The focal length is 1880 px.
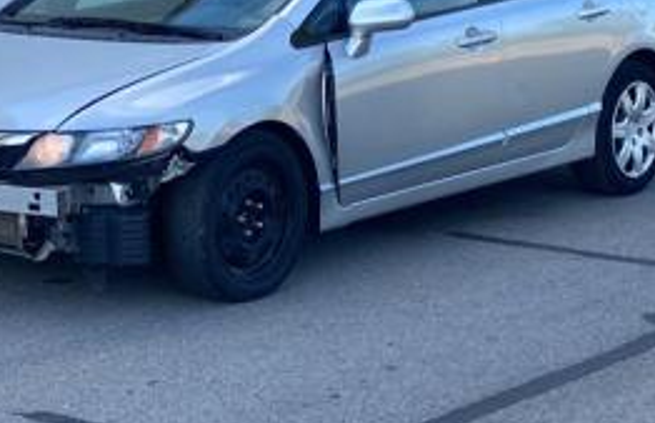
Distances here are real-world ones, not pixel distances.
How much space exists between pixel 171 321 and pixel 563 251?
2118 mm

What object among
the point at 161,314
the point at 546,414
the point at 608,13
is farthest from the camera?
the point at 608,13

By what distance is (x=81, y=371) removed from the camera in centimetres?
670

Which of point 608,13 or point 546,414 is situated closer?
point 546,414

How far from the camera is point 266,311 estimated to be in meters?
7.53

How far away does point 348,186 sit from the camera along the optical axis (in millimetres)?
7971

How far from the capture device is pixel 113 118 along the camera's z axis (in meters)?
7.10

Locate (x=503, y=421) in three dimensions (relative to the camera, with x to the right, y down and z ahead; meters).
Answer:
(0.57, 0.68, 6.16)

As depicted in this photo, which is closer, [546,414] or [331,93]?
[546,414]

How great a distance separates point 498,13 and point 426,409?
3.00 m

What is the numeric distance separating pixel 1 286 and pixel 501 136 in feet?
8.09

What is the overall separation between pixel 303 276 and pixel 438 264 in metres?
0.66

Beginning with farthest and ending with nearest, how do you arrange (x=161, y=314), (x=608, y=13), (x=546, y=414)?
(x=608, y=13) → (x=161, y=314) → (x=546, y=414)

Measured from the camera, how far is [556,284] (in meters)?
8.02

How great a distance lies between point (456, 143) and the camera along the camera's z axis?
853cm

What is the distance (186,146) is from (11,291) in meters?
1.14

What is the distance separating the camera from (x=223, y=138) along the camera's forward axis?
23.9 feet

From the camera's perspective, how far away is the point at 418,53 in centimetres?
825

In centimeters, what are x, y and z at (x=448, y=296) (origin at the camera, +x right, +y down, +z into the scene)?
(50, 35, 780)

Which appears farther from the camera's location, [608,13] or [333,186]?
[608,13]

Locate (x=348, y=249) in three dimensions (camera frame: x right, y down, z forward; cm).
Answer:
(10, 17, 866)

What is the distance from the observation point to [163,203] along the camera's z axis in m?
7.32

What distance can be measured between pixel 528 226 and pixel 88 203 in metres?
2.79
